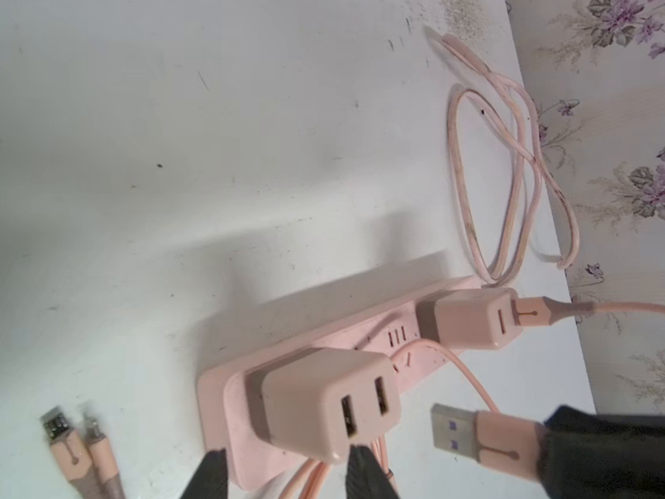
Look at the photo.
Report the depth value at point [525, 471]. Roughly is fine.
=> 11 centimetres
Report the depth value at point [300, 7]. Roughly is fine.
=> 25 centimetres
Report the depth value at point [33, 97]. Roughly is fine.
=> 14 centimetres
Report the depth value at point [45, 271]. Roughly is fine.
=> 14 centimetres
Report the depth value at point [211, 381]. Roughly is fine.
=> 16 centimetres
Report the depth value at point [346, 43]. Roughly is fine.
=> 28 centimetres
